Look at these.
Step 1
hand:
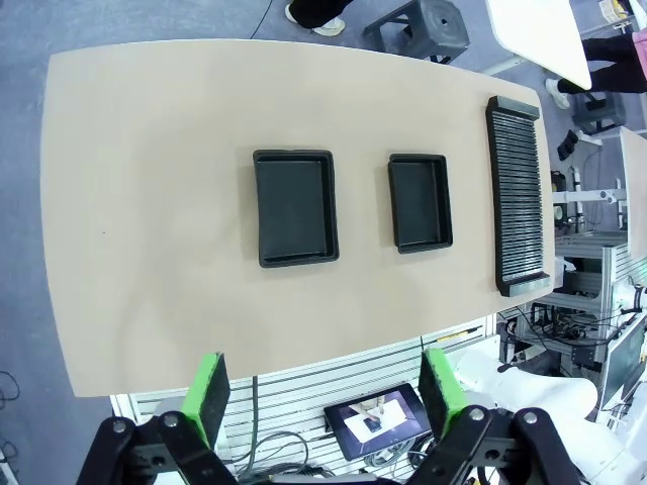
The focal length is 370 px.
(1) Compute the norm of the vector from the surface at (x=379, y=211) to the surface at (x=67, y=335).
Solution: I get 60.7 centimeters.
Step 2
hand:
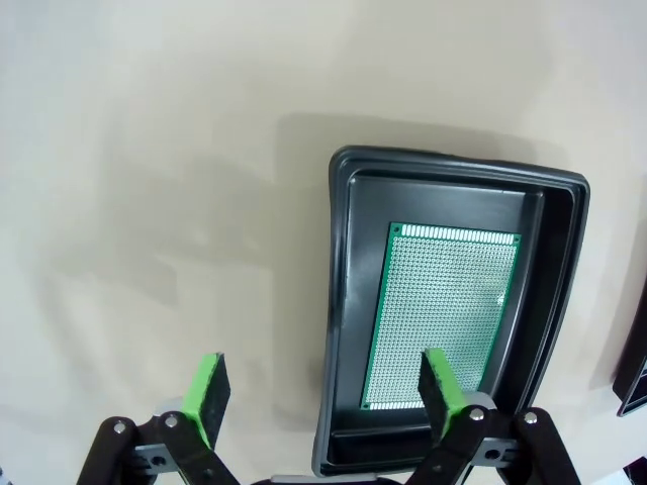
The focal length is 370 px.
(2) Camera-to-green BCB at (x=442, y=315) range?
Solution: It's 19.8 centimeters away.
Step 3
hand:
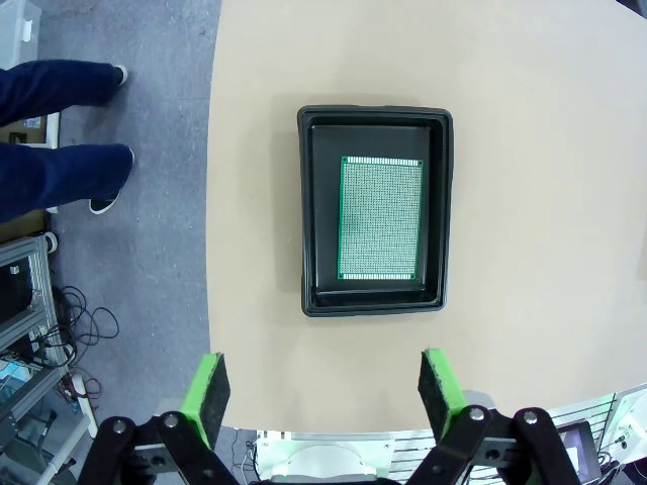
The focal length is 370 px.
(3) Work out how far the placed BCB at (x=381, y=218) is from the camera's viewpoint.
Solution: I'd say 34.8 centimeters.
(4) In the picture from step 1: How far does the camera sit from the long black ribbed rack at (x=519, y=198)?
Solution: It's about 81.0 centimeters away.
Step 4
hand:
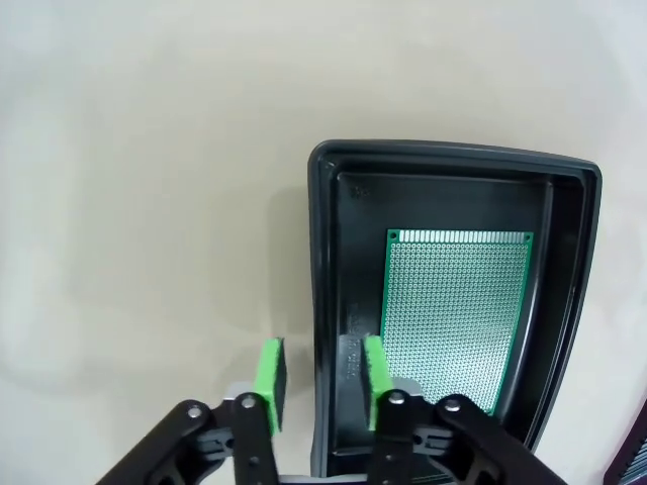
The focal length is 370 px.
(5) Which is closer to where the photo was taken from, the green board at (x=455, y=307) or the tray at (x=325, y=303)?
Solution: Looks like the tray.
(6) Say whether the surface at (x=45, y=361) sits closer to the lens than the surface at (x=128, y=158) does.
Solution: no
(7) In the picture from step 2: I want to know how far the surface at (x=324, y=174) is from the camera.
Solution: 17.2 centimeters or so.
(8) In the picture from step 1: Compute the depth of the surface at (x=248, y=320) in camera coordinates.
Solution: The surface at (x=248, y=320) sits about 60.1 centimeters away.
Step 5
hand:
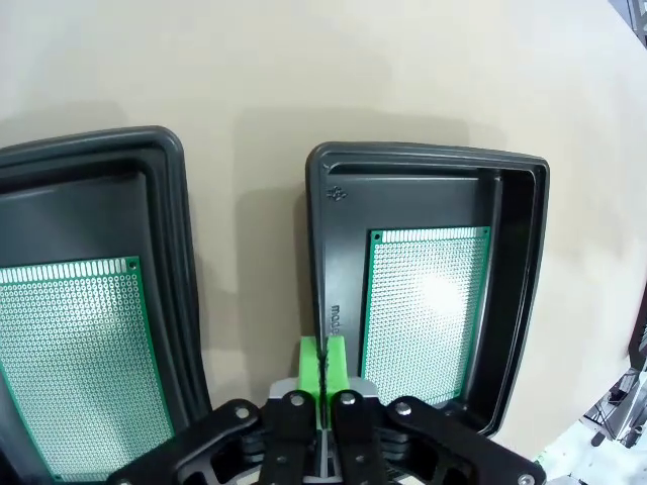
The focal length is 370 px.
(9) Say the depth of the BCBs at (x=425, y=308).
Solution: I'd say 18.2 centimeters.
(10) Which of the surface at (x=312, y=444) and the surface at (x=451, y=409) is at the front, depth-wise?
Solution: The surface at (x=312, y=444), it seems.
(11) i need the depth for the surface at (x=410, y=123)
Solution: 17.5 centimeters, roughly.
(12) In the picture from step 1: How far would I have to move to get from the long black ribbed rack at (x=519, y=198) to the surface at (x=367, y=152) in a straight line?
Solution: Straight line: 43.0 centimeters.
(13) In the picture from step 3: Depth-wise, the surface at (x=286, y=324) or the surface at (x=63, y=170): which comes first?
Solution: The surface at (x=286, y=324), by the look of it.
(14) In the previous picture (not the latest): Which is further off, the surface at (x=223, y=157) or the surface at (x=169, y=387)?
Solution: The surface at (x=169, y=387) is the farther one.
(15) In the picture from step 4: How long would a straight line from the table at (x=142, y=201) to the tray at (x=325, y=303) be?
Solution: Looks like 10.2 centimeters.
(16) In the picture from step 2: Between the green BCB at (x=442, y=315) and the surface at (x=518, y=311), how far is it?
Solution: Approximately 5.3 centimeters.
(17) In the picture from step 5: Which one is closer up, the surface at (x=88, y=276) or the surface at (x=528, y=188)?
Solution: Pretty sure it's the surface at (x=88, y=276).
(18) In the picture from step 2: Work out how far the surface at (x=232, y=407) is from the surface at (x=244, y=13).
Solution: That's roughly 22.2 centimeters.
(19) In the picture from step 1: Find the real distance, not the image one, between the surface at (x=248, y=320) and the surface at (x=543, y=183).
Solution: It comes to 84.4 centimeters.
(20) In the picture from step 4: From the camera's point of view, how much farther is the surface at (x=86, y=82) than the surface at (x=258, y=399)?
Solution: 4.0 centimeters more distance.
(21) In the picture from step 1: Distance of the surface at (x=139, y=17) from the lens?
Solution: About 119.8 centimeters.
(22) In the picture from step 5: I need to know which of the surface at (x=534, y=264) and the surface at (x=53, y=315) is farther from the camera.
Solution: Probably the surface at (x=534, y=264).
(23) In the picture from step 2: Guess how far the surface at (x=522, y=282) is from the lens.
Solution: Maybe 19.6 centimeters.
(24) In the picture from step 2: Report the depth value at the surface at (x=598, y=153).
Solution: About 17.9 centimeters from the camera.
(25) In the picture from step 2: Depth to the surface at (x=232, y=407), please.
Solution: Looks like 20.8 centimeters.
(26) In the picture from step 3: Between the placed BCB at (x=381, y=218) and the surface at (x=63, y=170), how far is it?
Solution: Around 84.3 centimeters, point to point.
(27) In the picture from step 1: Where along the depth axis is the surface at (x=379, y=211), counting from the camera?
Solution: It's about 68.5 centimeters away.
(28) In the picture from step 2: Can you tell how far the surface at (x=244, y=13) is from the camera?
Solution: The depth is 14.6 centimeters.
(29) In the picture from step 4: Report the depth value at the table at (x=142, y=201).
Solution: 16.2 centimeters from the camera.
